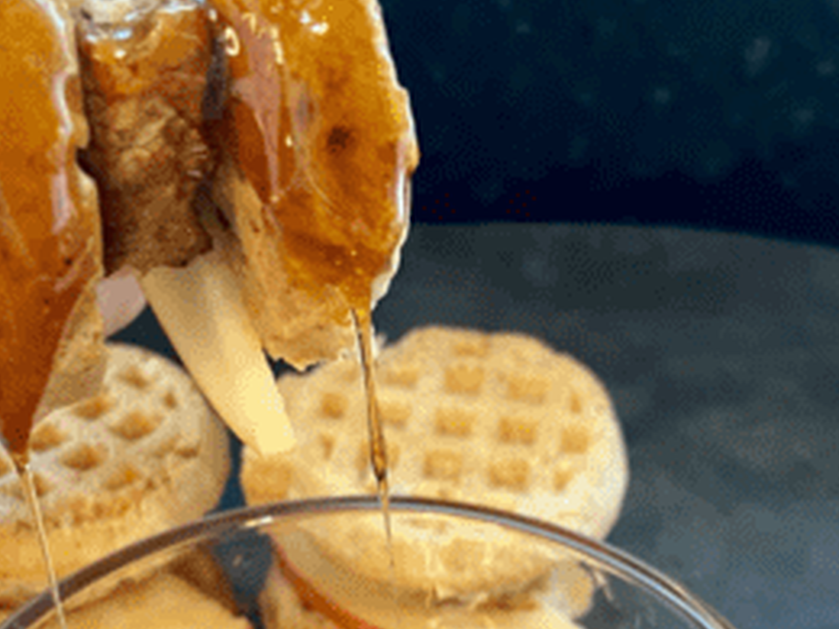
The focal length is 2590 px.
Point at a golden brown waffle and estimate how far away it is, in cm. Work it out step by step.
Position in the image: (453, 456)
Opposite edges: (243, 466), (624, 449)
Size in pixels = sqrt((624 - 243)^2 + (466 - 449)^2) = 381 px
Actual size: about 5.5 cm
Distance from the camera = focal length * actual size / size in pixels = 2590 * 5.5 / 381 = 37.4 cm
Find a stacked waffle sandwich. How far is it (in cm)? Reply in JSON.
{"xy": [440, 575], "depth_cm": 33.5}
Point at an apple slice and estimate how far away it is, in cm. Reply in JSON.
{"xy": [440, 624], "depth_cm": 34.2}
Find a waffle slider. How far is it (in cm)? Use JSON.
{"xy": [127, 85], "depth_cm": 23.5}
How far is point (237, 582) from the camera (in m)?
0.339
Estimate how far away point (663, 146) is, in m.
0.453
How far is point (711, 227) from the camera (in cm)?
46.2
